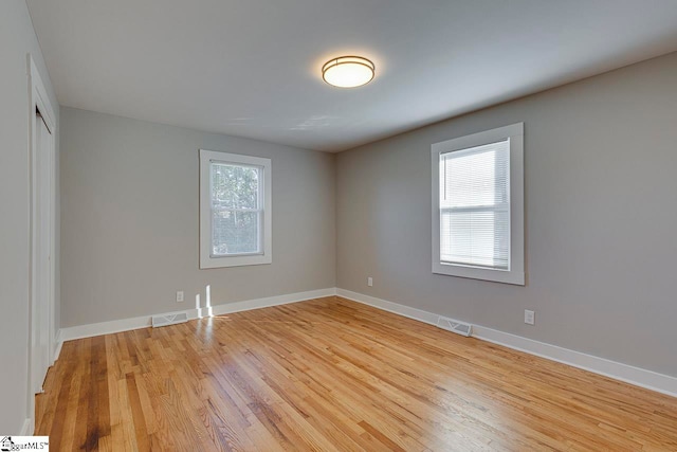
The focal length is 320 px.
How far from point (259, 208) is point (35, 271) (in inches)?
118

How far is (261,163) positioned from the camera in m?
4.78

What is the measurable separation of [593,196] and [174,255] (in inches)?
178

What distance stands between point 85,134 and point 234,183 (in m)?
1.73

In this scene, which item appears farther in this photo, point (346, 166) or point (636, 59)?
point (346, 166)

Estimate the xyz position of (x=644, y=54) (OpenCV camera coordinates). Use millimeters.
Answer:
(2268, -1269, 2363)

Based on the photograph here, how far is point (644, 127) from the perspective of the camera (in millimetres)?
2459

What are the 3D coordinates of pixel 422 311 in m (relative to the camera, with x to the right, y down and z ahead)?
(1.09, 1.11, 4.13)

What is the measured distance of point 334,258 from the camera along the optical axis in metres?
5.67

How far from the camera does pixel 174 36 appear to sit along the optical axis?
2.16m

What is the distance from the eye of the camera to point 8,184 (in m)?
1.48

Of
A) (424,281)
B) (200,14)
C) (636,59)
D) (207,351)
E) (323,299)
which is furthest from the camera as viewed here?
(323,299)

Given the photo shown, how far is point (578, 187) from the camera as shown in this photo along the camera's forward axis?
2.80m

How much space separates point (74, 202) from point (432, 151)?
415cm

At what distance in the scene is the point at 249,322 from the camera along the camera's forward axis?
4.05 m

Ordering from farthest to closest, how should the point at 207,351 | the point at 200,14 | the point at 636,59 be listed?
the point at 207,351 > the point at 636,59 > the point at 200,14

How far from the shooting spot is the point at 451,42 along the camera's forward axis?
2.23 meters

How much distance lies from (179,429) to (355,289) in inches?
140

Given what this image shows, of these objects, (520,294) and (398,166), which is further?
(398,166)

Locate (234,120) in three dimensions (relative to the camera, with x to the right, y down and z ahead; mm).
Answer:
(-1254, -1273, 3840)

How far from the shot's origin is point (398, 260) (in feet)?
14.8

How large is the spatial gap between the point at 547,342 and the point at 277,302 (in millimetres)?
3496
